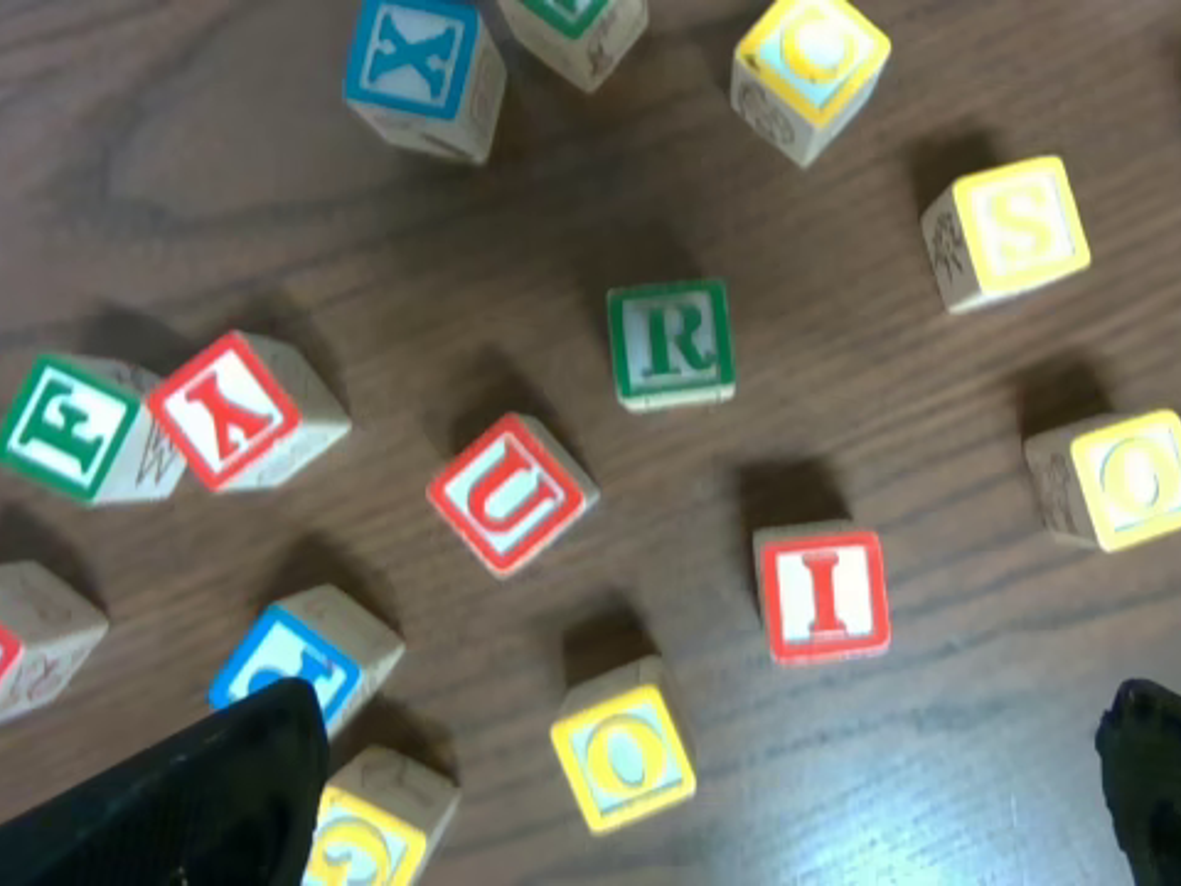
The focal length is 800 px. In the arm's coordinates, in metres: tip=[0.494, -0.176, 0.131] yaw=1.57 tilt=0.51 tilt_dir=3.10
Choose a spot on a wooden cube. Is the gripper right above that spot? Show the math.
Wooden cube: at (8, 631)
Where the gripper would land: (692, 584)
Gap right in the picture ≈ -0.172 m
Gap up in the picture ≈ -0.010 m
Picture right, in the arm's axes = (cos(yaw), sin(yaw)) = (cos(1.57), sin(1.57)) = (0.001, 1.000)
Picture up, in the arm's axes = (-sin(yaw), cos(yaw)) = (-1.000, 0.001)
Move = gap right * picture right + gap up * picture up = -0.172 * (0.001, 1.000) + (-0.010) * (-1.000, 0.001) = (0.010, -0.172) m
Target = tip + move = (0.494, -0.176) + (0.010, -0.172) = (0.504, -0.348) m
Length of the move = sqrt(0.010^2 + (-0.172)^2) = 0.172 m
Lined up (within 0.02 m)? 0.172 >= 0.02, so no
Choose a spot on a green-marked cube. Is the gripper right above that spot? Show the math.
Green-marked cube: at (665, 318)
Where the gripper would land: (692, 584)
Gap right in the picture ≈ -0.008 m
Gap up in the picture ≈ 0.070 m
Picture right, in the arm's axes = (cos(yaw), sin(yaw)) = (cos(1.57), sin(1.57)) = (0.001, 1.000)
Picture up, in the arm's axes = (-sin(yaw), cos(yaw)) = (-1.000, 0.001)
Move = gap right * picture right + gap up * picture up = -0.008 * (0.001, 1.000) + 0.070 * (-1.000, 0.001) = (-0.070, -0.008) m
Target = tip + move = (0.494, -0.176) + (-0.070, -0.008) = (0.424, -0.184) m
Length of the move = sqrt((-0.070)^2 + (-0.008)^2) = 0.070 m
Lined up (within 0.02 m)? 0.070 >= 0.02, so no
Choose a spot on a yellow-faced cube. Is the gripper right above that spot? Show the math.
Yellow-faced cube: at (1000, 225)
Where the gripper would land: (692, 584)
Gap right in the picture ≈ 0.076 m
Gap up in the picture ≈ 0.095 m
Picture right, in the arm's axes = (cos(yaw), sin(yaw)) = (cos(1.57), sin(1.57)) = (0.001, 1.000)
Picture up, in the arm's axes = (-sin(yaw), cos(yaw)) = (-1.000, 0.001)
Move = gap right * picture right + gap up * picture up = 0.076 * (0.001, 1.000) + 0.095 * (-1.000, 0.001) = (-0.095, 0.076) m
Target = tip + move = (0.494, -0.176) + (-0.095, 0.076) = (0.399, -0.100) m
Length of the move = sqrt((-0.095)^2 + 0.076^2) = 0.122 m
Lined up (within 0.02 m)? 0.122 >= 0.02, so no
